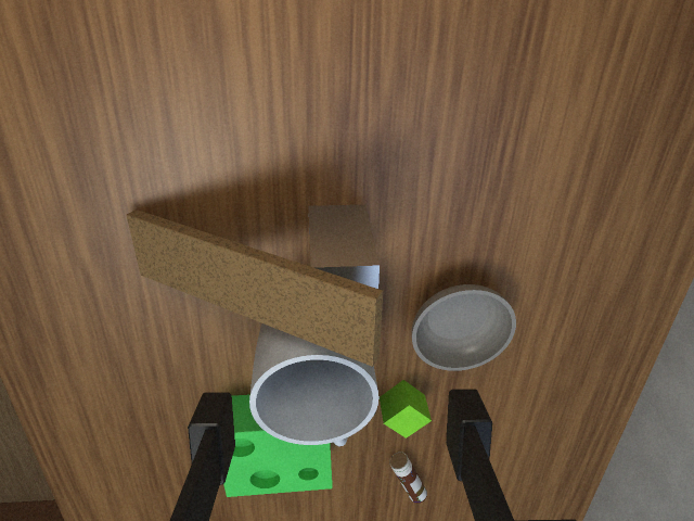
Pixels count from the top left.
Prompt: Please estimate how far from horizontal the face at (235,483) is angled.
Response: approximately 0 degrees

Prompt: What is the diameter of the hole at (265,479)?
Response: approximately 0.029 meters

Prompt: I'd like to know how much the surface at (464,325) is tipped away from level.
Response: approximately 0 degrees

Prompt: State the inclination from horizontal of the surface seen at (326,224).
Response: approximately 90 degrees

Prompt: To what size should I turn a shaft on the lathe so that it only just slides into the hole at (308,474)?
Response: approximately 0.020 meters

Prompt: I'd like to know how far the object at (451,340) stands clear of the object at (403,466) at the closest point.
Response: approximately 0.146 meters

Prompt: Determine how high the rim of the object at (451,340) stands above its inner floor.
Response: approximately 0.023 meters

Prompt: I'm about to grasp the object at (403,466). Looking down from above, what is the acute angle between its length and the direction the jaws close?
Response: approximately 68 degrees

